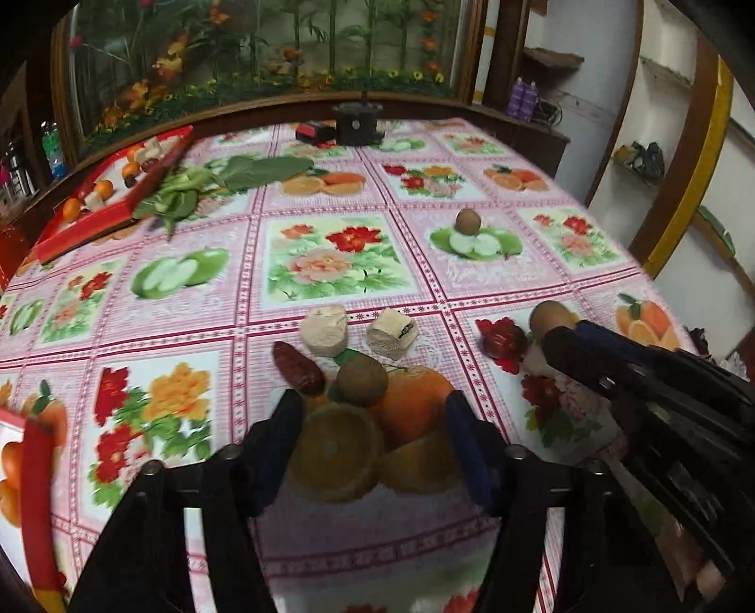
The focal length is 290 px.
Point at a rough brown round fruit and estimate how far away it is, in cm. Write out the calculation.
Position in the image: (363, 377)
Edges: (343, 399), (380, 363)
Span in the image = √((380 − 343)² + (399 − 363)²) = 52 px
Real span ≈ 2.2 cm
Distance = focal length × real span ÷ span in the image = 290 × 2.2 ÷ 52 = 12.3 cm
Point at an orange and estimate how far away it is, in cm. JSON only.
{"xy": [410, 409], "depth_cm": 12.5}
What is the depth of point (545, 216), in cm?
24.2
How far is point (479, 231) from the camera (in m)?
0.221
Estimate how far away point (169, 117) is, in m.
0.669
